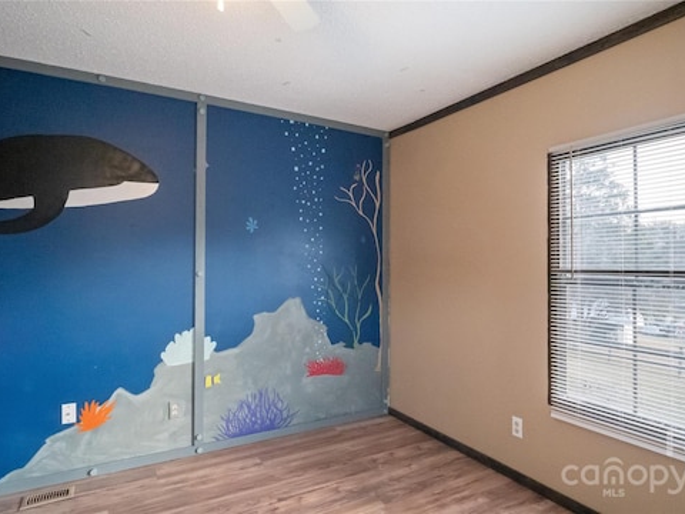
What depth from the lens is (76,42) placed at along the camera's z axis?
227 cm

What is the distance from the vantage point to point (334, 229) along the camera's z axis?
3.42 meters

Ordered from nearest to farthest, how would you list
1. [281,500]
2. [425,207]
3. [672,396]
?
1. [672,396]
2. [281,500]
3. [425,207]

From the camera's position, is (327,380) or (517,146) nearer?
(517,146)

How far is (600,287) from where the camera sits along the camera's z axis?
2.08 meters

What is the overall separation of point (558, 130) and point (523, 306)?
1.03 meters

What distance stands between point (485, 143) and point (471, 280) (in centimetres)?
93

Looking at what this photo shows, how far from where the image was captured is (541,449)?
235cm

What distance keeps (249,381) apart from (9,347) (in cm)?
144

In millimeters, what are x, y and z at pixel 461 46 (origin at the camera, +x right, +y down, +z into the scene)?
(640, -1125, 2194)

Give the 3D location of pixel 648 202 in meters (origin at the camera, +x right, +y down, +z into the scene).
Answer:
(1.43, -0.26, 1.88)

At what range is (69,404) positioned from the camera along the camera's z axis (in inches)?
102

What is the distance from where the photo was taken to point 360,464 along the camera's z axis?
2731mm

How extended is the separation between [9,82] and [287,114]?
169 cm

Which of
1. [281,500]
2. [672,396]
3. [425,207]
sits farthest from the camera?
[425,207]

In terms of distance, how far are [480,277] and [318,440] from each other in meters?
1.70

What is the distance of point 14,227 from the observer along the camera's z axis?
250 cm

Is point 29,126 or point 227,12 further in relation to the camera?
point 29,126

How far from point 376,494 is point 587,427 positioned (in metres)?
1.21

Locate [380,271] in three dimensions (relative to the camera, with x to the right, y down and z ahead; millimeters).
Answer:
(339, 134, 3650)

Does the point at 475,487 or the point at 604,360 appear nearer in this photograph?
the point at 604,360

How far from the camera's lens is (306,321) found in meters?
3.29

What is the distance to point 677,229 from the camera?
1.78 meters
